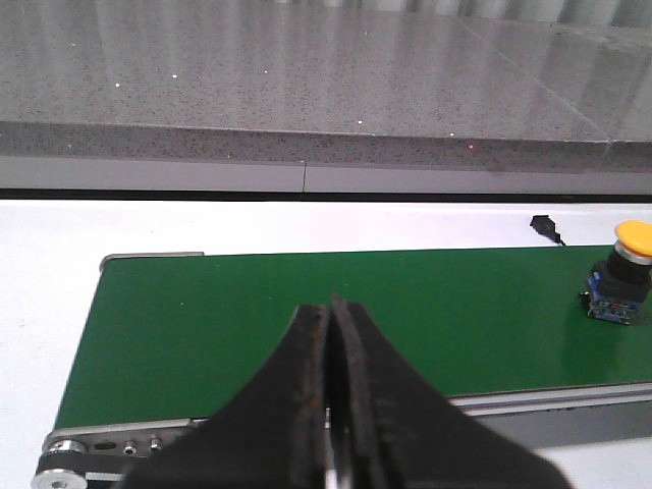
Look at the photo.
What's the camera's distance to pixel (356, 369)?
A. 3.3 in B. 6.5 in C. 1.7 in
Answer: A
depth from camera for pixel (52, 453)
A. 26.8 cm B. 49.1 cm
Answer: A
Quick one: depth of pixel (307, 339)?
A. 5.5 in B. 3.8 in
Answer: B
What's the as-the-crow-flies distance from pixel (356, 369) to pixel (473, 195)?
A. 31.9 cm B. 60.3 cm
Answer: B
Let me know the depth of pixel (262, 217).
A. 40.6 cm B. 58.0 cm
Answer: B
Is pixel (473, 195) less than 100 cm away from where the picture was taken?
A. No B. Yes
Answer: B
